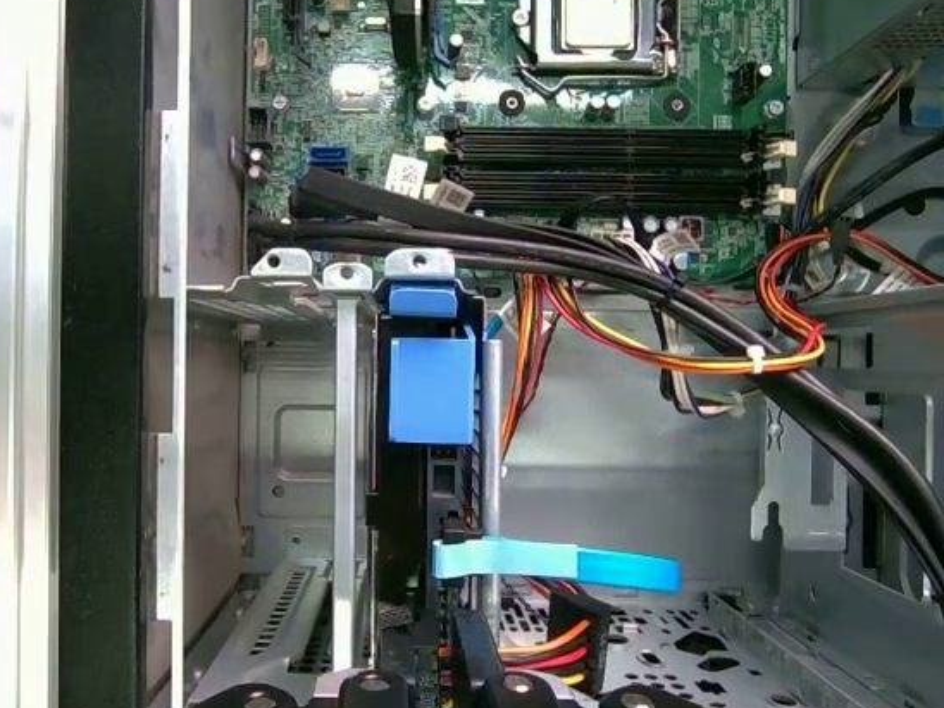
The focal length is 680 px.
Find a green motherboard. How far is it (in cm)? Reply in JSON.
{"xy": [329, 83], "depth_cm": 31.3}
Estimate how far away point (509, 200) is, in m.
0.306
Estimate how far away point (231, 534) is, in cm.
30.1
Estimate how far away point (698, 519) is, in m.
0.326
